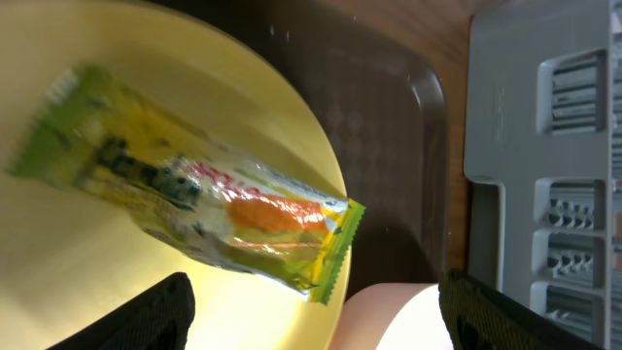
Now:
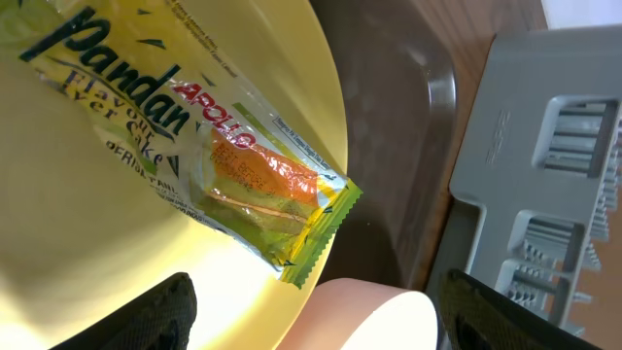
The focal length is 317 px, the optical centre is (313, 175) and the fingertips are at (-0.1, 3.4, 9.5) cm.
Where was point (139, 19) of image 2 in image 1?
[145, 131]
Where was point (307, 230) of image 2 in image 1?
[323, 253]
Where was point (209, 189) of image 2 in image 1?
[232, 240]
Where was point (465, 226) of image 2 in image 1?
[488, 205]
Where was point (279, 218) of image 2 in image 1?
[296, 248]
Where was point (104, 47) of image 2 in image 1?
[125, 157]
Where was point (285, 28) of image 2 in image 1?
[258, 92]
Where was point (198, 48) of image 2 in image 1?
[193, 138]
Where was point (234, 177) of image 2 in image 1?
[250, 225]
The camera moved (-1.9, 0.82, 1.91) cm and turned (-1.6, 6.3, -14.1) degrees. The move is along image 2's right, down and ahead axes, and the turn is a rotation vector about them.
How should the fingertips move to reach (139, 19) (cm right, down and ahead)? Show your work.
Match in image 1: (145, 131)
Lens distortion: small
With the camera's turn undone = (145, 131) rotated by (1.6, -6.3, 14.1) degrees = (115, 72)
Parallax in y = 72 - 19 = 53 px
Pixels from centre = 72 - 175 = -103 px
Depth = (focal length * move down - pixels from centre * move ahead) / parallax = (317 * 0.82 - (-103) * 1.91) / 53 = (259.94 - (-196.73)) / 53 = 456.67 / 53 = 8.6 cm
Right of the camera = (x - centre x) * depth / focal length = (139 - 313) * 8.6 / 317 = -4.7 cm
Down from the camera = (y - centre y) * depth / focal length = (19 - 175) * 8.6 / 317 = -4.2 cm
Offset = (right, down, depth) - fingertips = (-4.7, -4.2, 8.6) - (-0.1, 3.4, 9.5) = (-4.6, -7.6, -0.9) cm
Between the fingers? no
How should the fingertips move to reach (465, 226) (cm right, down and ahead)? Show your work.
Match in image 1: (488, 205)
Lens distortion: small
With the camera's turn undone = (488, 205) rotated by (1.6, -6.3, 14.1) degrees = (434, 230)
Parallax in x = 434 - 465 = -31 px
Pixels from centre = 434 - 313 = 121 px
Depth = (focal length * move right - pixels from centre * move ahead) / parallax = (317 * (-1.9) - 121 * 1.91) / (-31) = (-602.3 - 231.11) / (-31) = -833.41 / (-31) = 26.9 cm
Right of the camera = (x - centre x) * depth / focal length = (465 - 313) * 26.9 / 317 = 12.9 cm
Down from the camera = (y - centre y) * depth / focal length = (226 - 175) * 26.9 / 317 = 4.3 cm
Offset = (right, down, depth) - fingertips = (12.9, 4.3, 26.9) - (-0.1, 3.4, 9.5) = (13.0, 0.9, 17.4) cm
Between the fingers? no
